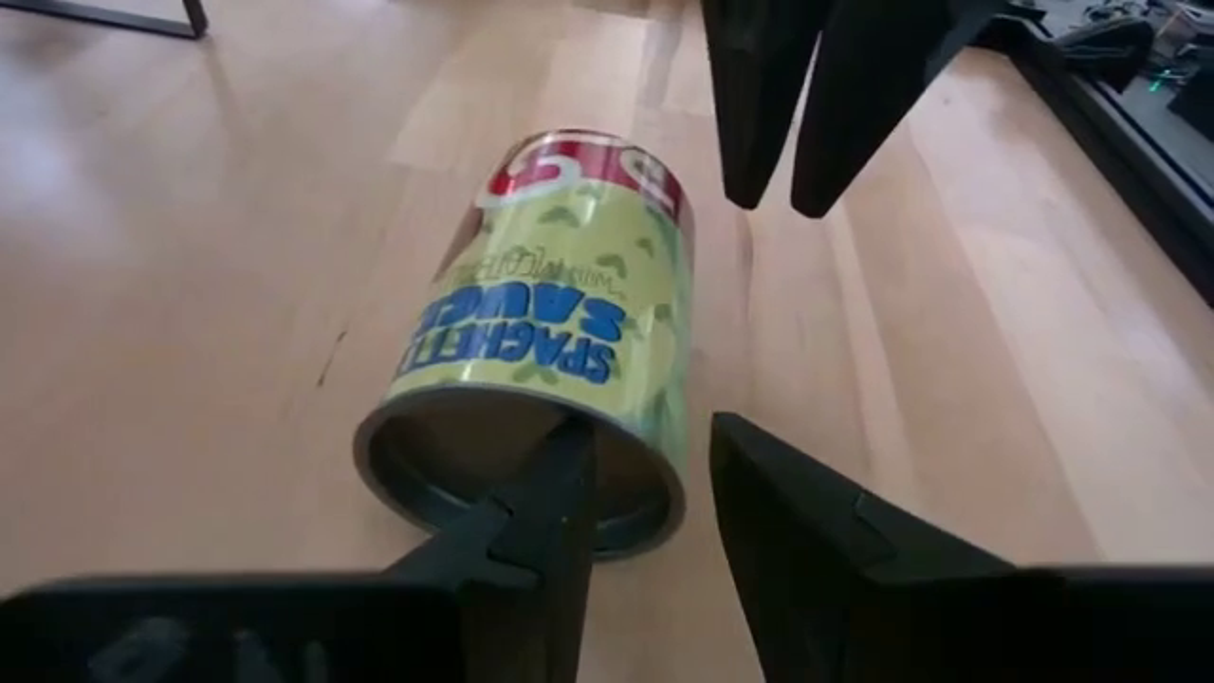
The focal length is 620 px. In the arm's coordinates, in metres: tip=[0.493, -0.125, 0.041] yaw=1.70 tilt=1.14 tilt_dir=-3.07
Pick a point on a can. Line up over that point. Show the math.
Can: pixel (551, 338)
Going straight down, the gripper lands at: (665, 450)
Offset right in the image ≈ -0.022 m
Offset up in the image ≈ 0.010 m
Image right, in the arm's axes = (cos(yaw), sin(yaw)) = (cos(1.70), sin(1.70)) = (-0.129, 0.992)
Image up, in the arm's axes = (-sin(yaw), cos(yaw)) = (-0.992, -0.129)
Move = offset right · image right + offset up · image up = -0.022 · (-0.129, 0.992) + 0.010 · (-0.992, -0.129) = (-0.007, -0.023) m
Target = tip + move = (0.493, -0.125) + (-0.007, -0.023) = (0.486, -0.148) m
Length of the move = √((-0.007)² + (-0.023)²) = 0.024 m
Already lined up (within 0.02 m)? 0.024 ≥ 0.02, so no
